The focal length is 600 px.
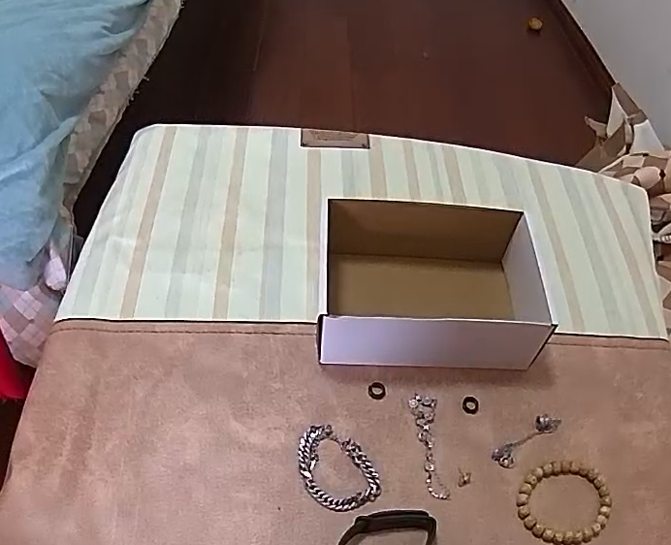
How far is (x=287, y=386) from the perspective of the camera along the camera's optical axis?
0.457 m

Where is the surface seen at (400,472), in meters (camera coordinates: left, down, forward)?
(-0.050, 0.146, 0.418)

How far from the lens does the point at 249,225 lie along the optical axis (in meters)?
0.562

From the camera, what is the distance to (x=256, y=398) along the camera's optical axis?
45.0cm

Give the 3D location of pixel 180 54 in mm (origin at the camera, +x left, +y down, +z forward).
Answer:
(416, -627, 1562)

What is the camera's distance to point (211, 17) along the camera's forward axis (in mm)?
1708

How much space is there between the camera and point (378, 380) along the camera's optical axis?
1.528 feet

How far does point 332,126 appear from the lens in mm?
1374

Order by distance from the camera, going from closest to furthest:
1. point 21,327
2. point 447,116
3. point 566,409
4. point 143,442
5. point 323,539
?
point 323,539
point 143,442
point 566,409
point 21,327
point 447,116

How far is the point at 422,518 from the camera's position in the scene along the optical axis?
0.386 m

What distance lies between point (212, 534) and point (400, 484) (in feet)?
0.464

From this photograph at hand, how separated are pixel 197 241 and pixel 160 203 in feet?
0.227

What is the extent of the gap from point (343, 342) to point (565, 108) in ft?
4.441

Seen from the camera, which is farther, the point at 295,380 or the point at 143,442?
the point at 295,380

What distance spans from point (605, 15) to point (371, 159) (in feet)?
4.415

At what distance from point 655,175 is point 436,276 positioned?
62.5cm

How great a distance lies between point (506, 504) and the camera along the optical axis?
0.407m

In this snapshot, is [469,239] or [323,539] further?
[469,239]

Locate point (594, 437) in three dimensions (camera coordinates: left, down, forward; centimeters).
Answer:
(-21.7, 12.8, 44.5)

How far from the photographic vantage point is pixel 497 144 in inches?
54.49

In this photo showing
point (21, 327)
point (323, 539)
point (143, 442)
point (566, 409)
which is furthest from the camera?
point (21, 327)

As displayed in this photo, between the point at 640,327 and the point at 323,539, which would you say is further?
the point at 640,327

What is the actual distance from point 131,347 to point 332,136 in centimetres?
32.4
